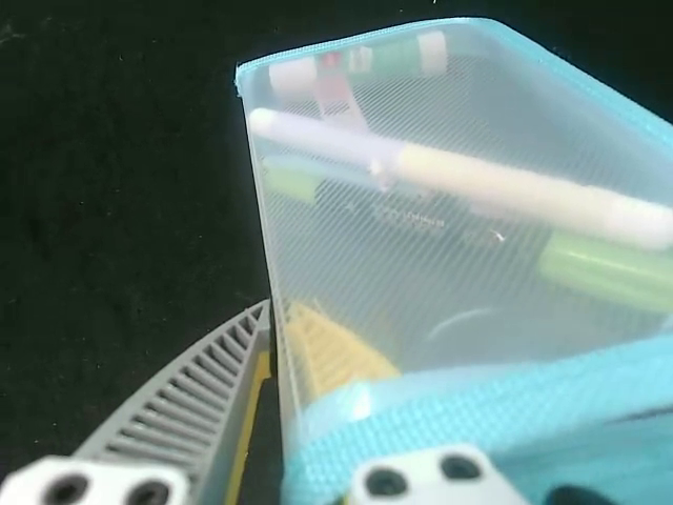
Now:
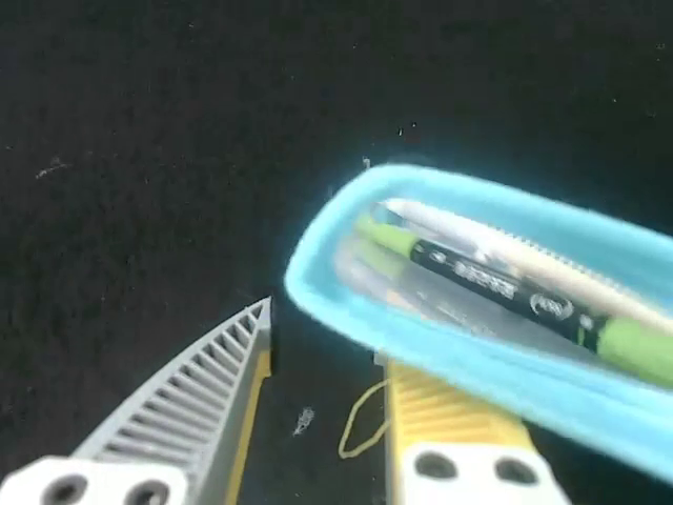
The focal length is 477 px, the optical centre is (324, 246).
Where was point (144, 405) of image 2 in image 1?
on the gripper
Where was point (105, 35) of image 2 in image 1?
out of view
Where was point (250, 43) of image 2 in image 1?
out of view
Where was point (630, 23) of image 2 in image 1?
out of view
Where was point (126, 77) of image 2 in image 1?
out of view
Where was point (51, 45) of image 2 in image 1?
out of view
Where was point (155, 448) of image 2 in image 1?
on the gripper
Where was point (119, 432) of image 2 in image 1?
on the gripper
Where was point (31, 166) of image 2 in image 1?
out of view
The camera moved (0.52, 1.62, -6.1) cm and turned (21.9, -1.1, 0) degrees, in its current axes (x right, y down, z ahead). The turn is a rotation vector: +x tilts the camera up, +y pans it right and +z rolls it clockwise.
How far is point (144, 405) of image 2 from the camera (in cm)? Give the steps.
Match in image 1: it moves with the camera, so can't triangulate
Depth ≈ 9.4 cm
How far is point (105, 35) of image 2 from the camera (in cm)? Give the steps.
Match in image 1: out of view, so can't triangulate
Depth ≈ 34.8 cm
